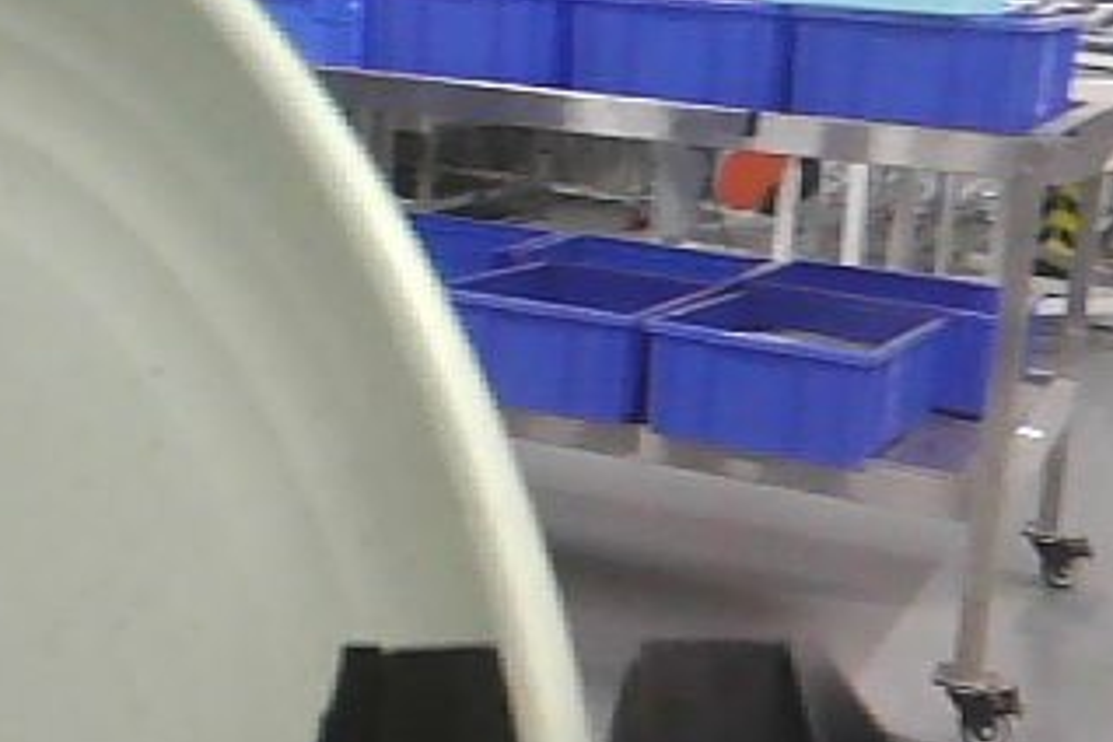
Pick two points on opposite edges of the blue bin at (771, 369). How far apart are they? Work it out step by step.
Real size ≈ 38.1 cm
Opposite edges: (651, 350), (928, 394)
Apparent size = √((928 − 651)² + (394 − 350)²) = 280 px
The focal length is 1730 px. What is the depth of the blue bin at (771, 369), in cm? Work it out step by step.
Distance = focal length × real size ÷ apparent size = 1730 × 38.1 ÷ 280 = 235.4 cm
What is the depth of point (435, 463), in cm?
13.2
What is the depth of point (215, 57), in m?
0.140
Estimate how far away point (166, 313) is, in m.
0.152
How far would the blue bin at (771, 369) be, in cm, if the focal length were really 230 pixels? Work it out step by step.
Distance = focal length × real size ÷ apparent size = 230 × 38.1 ÷ 280 = 31.3 cm
